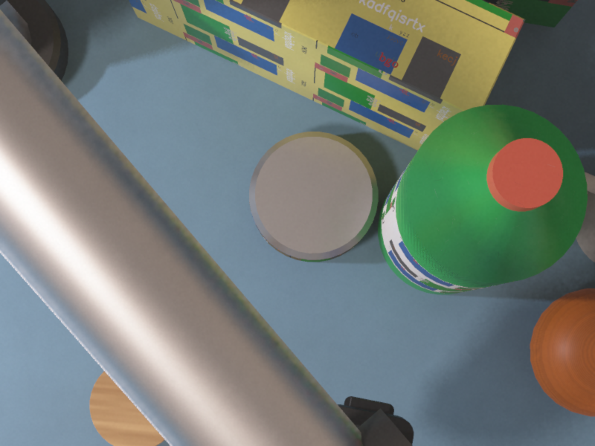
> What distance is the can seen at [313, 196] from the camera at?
79cm.
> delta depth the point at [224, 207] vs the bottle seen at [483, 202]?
28cm.
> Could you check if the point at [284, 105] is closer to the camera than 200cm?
Yes.
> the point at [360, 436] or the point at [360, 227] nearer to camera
The point at [360, 436].
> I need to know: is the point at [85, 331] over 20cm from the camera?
Yes.
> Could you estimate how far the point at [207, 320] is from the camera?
39cm.
